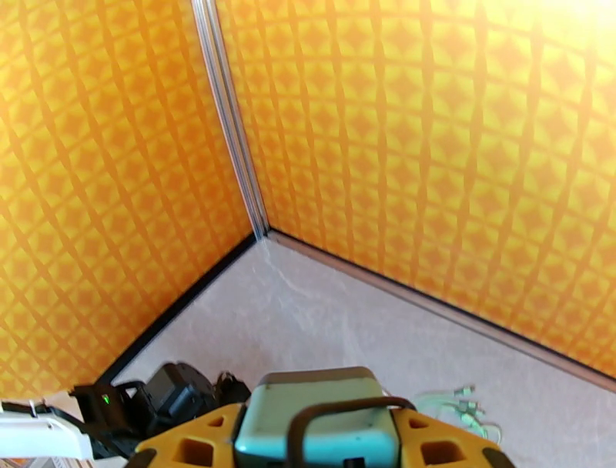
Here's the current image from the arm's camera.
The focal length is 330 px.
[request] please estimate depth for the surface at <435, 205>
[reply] About 0.51 m.
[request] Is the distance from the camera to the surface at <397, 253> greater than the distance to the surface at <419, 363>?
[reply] Yes.
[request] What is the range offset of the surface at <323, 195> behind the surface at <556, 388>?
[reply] About 0.24 m.
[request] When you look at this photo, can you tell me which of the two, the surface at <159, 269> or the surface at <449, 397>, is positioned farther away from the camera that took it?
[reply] The surface at <159, 269>.
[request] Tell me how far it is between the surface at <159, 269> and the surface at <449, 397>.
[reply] About 0.64 m.
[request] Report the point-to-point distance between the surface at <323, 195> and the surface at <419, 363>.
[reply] About 0.38 m.
